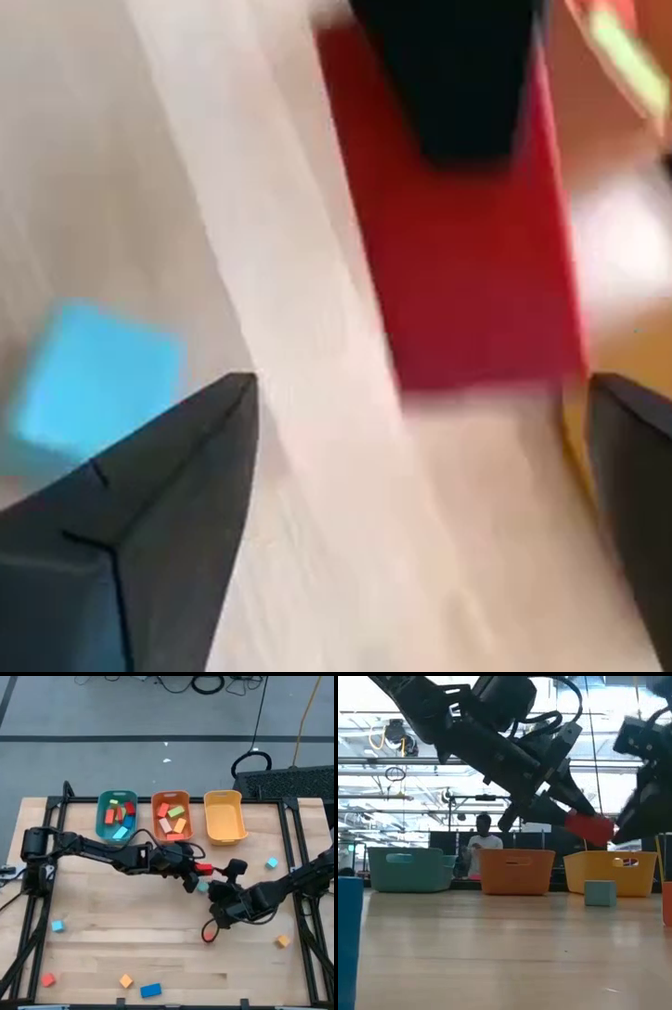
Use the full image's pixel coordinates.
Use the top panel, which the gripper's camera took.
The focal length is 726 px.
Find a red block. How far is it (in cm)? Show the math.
Position in the image: (471, 282)
Opposite edges: (358, 217), (562, 188)
Apparent size = sqrt((562 - 358)^2 + (217 - 188)^2) = 206 px
True size ≈ 2.9 cm
Depth = focal length * true size / apparent size = 726 * 2.9 / 206 = 10.2 cm
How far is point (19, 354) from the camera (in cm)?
16.7
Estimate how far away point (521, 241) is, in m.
0.10
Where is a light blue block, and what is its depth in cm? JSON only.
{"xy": [92, 389], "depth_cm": 14.5}
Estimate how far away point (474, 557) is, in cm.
22.4
